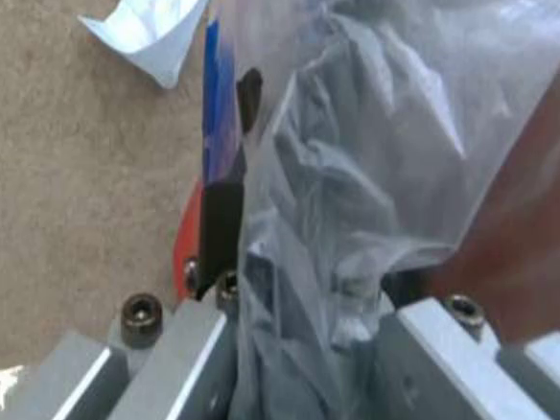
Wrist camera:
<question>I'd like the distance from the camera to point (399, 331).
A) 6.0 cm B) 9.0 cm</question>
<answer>B</answer>
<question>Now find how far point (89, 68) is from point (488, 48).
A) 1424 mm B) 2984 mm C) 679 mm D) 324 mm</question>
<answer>D</answer>
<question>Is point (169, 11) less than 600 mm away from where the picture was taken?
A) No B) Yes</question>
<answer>B</answer>
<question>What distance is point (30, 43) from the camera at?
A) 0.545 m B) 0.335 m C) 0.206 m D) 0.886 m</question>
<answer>B</answer>
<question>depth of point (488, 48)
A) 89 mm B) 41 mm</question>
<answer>A</answer>
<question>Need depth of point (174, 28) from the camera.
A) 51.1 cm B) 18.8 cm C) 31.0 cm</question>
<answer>C</answer>
